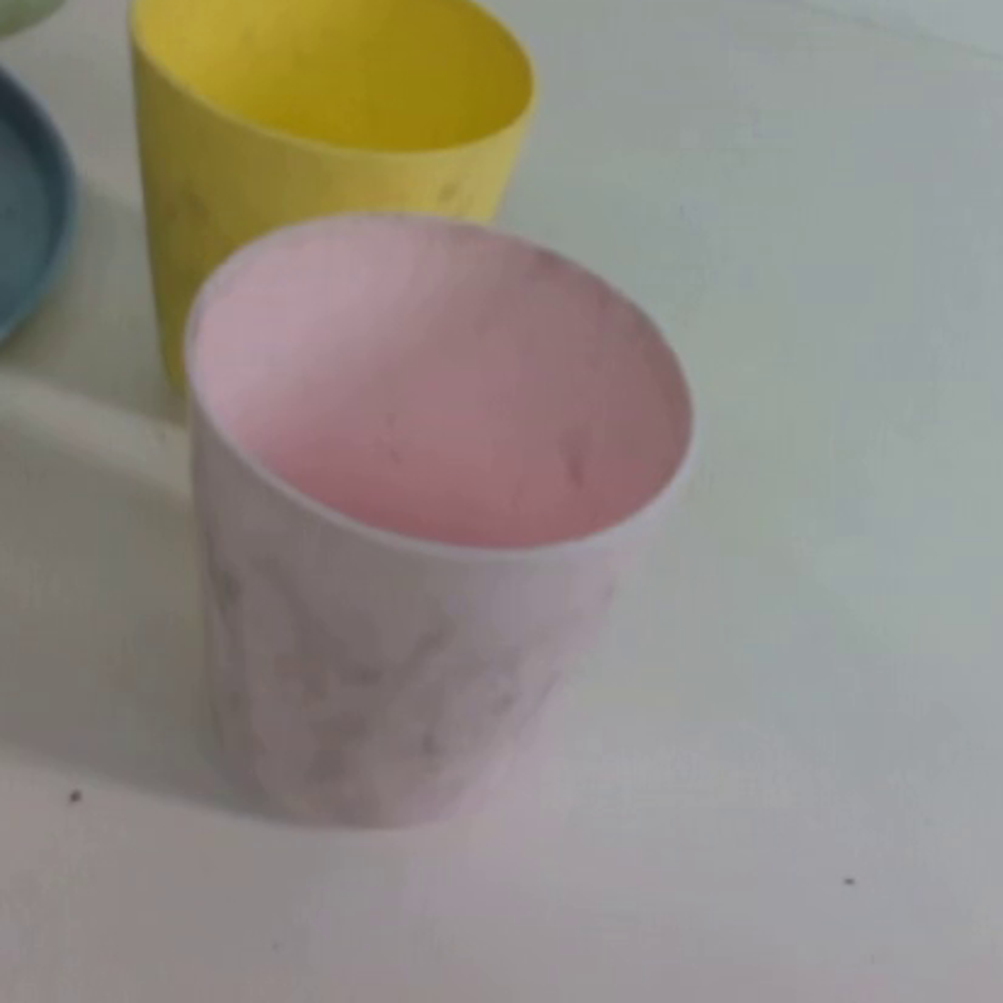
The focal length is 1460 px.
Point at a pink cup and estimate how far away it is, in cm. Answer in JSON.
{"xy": [443, 426], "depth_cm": 25.6}
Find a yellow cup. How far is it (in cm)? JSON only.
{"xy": [314, 81], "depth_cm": 30.8}
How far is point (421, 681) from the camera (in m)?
0.205
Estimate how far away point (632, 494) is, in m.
0.224
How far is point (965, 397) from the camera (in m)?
0.387
